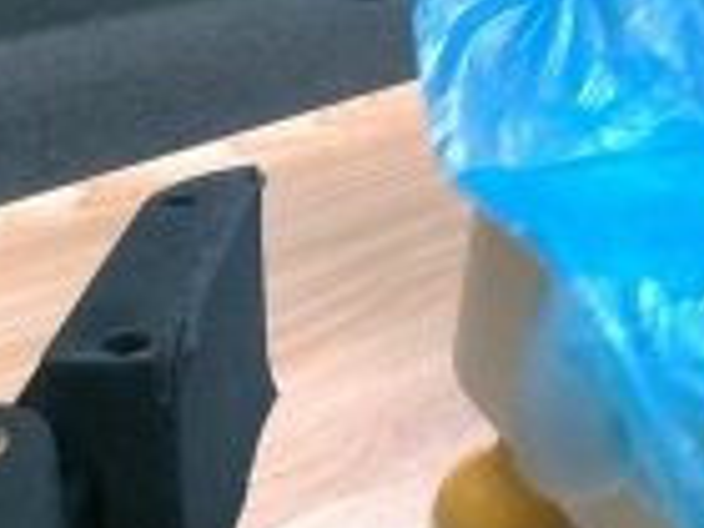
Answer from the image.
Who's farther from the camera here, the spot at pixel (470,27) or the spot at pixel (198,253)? the spot at pixel (470,27)
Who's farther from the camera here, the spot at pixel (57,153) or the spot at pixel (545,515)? the spot at pixel (57,153)
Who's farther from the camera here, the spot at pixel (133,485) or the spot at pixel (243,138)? the spot at pixel (243,138)
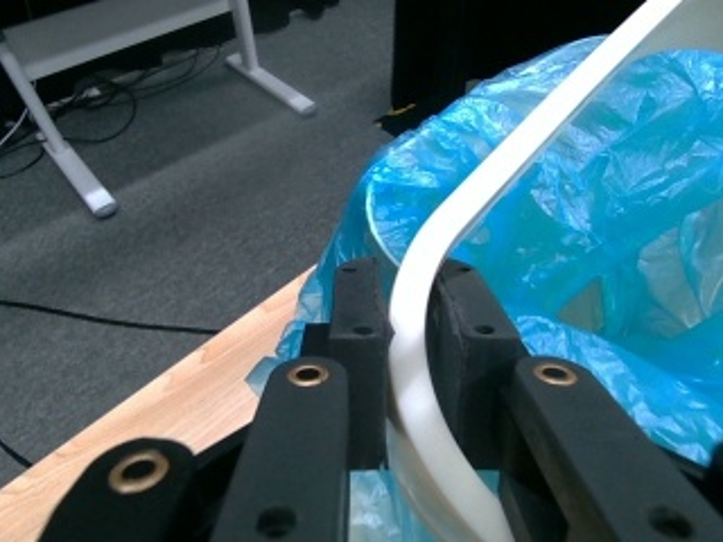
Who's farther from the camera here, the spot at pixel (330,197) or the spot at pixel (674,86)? the spot at pixel (330,197)
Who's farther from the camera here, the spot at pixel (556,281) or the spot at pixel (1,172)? the spot at pixel (1,172)
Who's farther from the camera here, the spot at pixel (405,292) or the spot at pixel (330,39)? the spot at pixel (330,39)
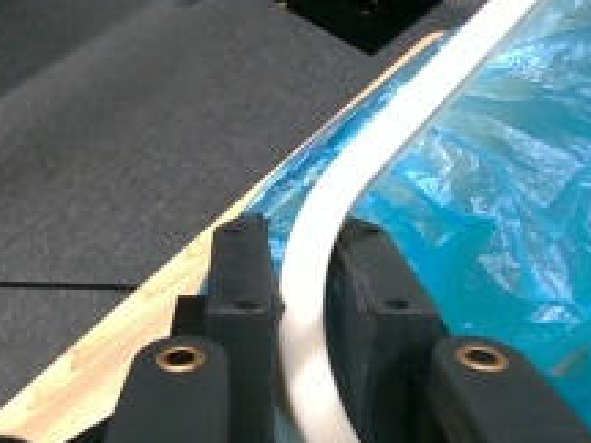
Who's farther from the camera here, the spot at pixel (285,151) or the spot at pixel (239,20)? the spot at pixel (239,20)
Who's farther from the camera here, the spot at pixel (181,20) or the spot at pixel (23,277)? the spot at pixel (181,20)
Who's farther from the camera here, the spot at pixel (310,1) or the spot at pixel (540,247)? the spot at pixel (310,1)
